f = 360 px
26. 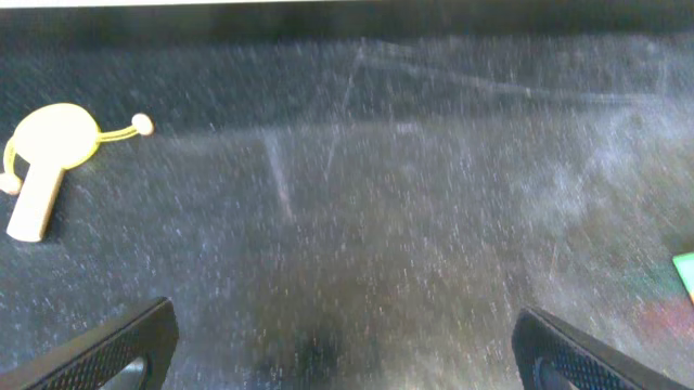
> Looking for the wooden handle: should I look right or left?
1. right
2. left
2
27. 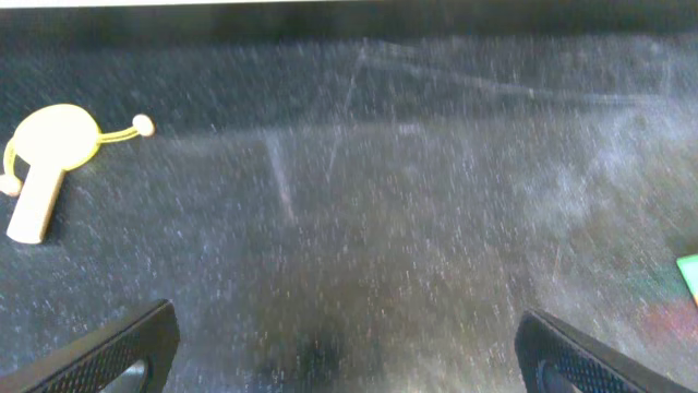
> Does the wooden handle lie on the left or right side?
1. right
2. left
2
